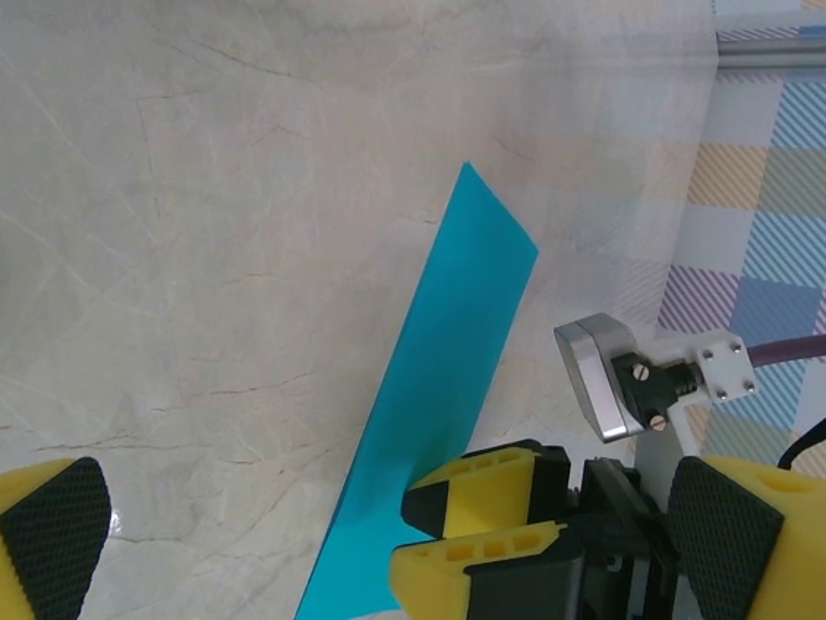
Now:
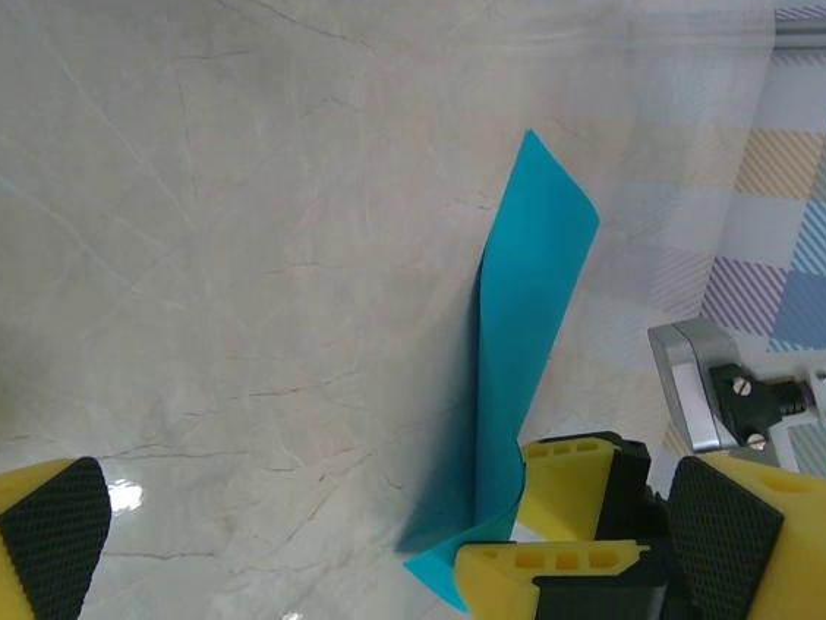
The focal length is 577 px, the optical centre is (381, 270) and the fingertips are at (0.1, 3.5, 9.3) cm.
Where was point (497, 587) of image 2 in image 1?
[429, 582]
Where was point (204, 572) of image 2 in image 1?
[172, 556]
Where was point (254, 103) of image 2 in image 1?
[209, 134]
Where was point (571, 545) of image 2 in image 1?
[497, 534]
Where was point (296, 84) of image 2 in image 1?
[247, 116]
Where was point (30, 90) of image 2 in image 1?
[13, 128]
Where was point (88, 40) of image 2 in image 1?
[62, 85]
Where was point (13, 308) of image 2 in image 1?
out of view
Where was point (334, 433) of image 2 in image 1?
[292, 429]
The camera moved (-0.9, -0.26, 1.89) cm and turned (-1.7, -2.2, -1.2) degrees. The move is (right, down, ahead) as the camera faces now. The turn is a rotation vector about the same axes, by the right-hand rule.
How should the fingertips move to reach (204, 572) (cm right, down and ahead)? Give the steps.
In image 1: (172, 556)
Lens distortion: small
With the camera's turn undone = (172, 556) rotated by (1.7, 2.2, 1.2) degrees = (194, 527)
Parallax in y = 527 - 572 = -45 px
Pixels from centre = 527 - 270 = 257 px
Depth = (focal length · move down - pixels from centre · move ahead) / parallax = (577 · (-0.26) - 257 · 1.89) / (-45) = (-150.02 - 485.73) / (-45) = -635.75 / (-45) = 14.1 cm
Right of the camera = (x - centre x) · depth / focal length = (204 - 381) · 14.1 / 577 = -4.3 cm
Down from the camera = (y - centre y) · depth / focal length = (572 - 270) · 14.1 / 577 = 7.4 cm
Offset = (right, down, depth) - fingertips = (-4.3, 7.4, 14.1) - (0.1, 3.5, 9.3) = (-4.4, 3.9, 4.8) cm
If I closed now, would that point be between the fingertips? no
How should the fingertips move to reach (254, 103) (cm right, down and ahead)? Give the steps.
In image 1: (209, 134)
Lens distortion: small
With the camera's turn undone = (209, 134) rotated by (1.7, 2.2, 1.2) degrees = (235, 114)
Parallax in x = 235 - 254 = -19 px
Pixels from centre = 235 - 381 = -146 px
Depth = (focal length · move right - pixels from centre · move ahead) / parallax = (577 · (-0.9) - (-146) · 1.89) / (-19) = (-519.3 - (-275.94)) / (-19) = -243.36 / (-19) = 12.8 cm
Right of the camera = (x - centre x) · depth / focal length = (254 - 381) · 12.8 / 577 = -2.8 cm
Down from the camera = (y - centre y) · depth / focal length = (103 - 270) · 12.8 / 577 = -3.7 cm
Offset = (right, down, depth) - fingertips = (-2.8, -3.7, 12.8) - (0.1, 3.5, 9.3) = (-2.9, -7.2, 3.5) cm
If I closed now, would that point be between the fingertips? no
